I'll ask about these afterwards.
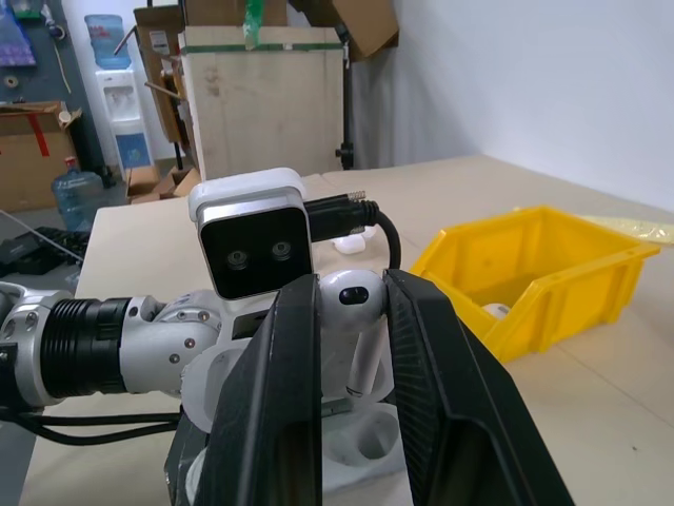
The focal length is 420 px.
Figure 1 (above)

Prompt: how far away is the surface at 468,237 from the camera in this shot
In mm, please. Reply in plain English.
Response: Along the camera's viewing axis, the surface at 468,237 is 411mm out.

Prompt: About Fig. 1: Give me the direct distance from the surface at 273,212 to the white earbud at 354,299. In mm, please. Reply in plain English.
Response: The surface at 273,212 and the white earbud at 354,299 are 73mm apart.

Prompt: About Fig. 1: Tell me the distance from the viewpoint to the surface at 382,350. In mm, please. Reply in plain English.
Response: The camera is separated from the surface at 382,350 by 112mm.

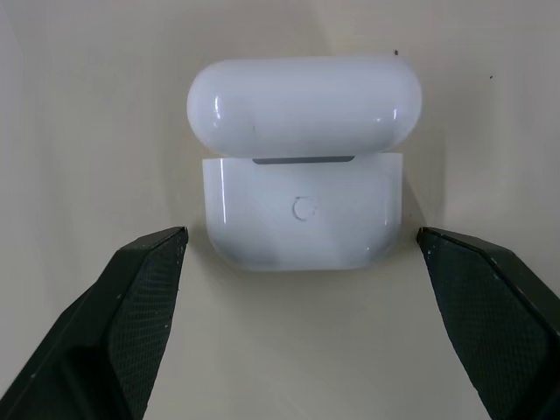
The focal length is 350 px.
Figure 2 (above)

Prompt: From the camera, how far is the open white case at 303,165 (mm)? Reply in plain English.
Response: The distance from the camera to the open white case at 303,165 is 87mm.

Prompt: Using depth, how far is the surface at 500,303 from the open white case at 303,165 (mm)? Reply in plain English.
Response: The 3D distance between the surface at 500,303 and the open white case at 303,165 comes to 52mm.

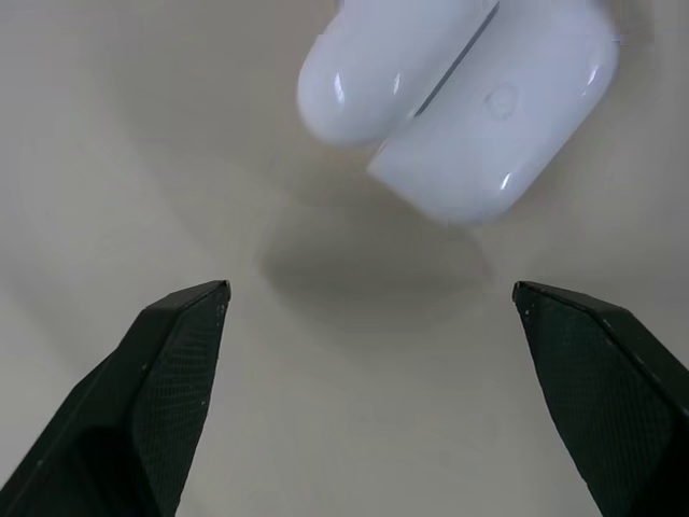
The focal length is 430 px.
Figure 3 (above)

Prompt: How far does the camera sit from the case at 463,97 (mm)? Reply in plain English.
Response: The case at 463,97 is at a depth of 76mm.

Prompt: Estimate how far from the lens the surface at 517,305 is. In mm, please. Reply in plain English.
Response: The depth of the surface at 517,305 is 98mm.

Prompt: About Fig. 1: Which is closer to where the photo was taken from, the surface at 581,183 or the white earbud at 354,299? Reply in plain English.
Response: Depth-wise, of the surface at 581,183 and the white earbud at 354,299, the nearer is the white earbud at 354,299.

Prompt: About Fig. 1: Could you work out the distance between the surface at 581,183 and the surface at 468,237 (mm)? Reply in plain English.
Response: The segment joining the surface at 581,183 and the surface at 468,237 has a length of 492mm.

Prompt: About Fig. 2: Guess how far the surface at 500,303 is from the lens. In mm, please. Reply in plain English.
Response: The depth of the surface at 500,303 is 66mm.

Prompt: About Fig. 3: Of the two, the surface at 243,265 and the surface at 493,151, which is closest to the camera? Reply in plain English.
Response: In the depth comparison of the surface at 243,265 and the surface at 493,151, the closer one is the surface at 493,151.

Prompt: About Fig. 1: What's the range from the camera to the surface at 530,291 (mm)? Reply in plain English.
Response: The range from the camera to the surface at 530,291 is 315mm.

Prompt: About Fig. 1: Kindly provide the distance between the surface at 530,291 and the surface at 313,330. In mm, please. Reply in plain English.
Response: The distance from the surface at 530,291 to the surface at 313,330 is 289mm.

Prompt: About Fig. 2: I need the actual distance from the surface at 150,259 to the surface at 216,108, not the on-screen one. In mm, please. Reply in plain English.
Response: The straight-line distance between the surface at 150,259 and the surface at 216,108 is 35mm.

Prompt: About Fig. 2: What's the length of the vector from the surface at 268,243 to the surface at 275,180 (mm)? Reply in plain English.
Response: The estimated distance from the surface at 275,180 to the surface at 268,243 is 17mm.

